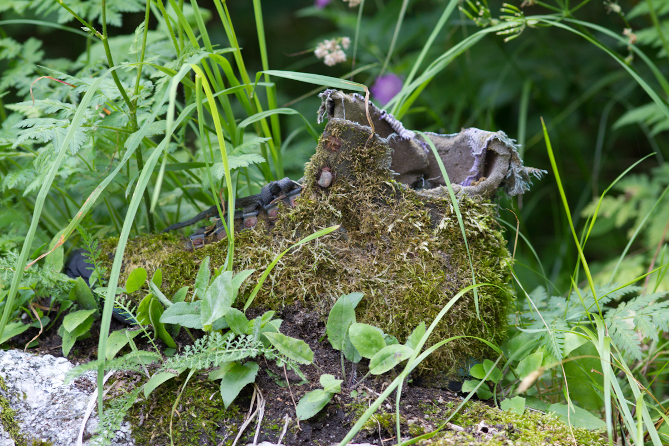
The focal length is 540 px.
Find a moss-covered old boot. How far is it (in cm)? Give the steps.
Location: (378, 238)
Edges: (130, 245), (502, 235)
Size in pixels = sqrt((502 - 130)^2 + (245 - 235)^2) = 372 px
True size: about 24.0 cm
Distance from the camera = focal length * true size / size in pixels = 540 * 24.0 / 372 = 34.8 cm
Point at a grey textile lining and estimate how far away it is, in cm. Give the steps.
Location: (455, 151)
Edges: (319, 109), (529, 185)
Size in pixels = sqrt((529 - 319)^2 + (185 - 109)^2) = 223 px
True size: about 15.0 cm
Distance from the camera = focal length * true size / size in pixels = 540 * 15.0 / 223 = 36.3 cm
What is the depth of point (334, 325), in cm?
31.4
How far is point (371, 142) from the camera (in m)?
0.345
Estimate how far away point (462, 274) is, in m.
0.344
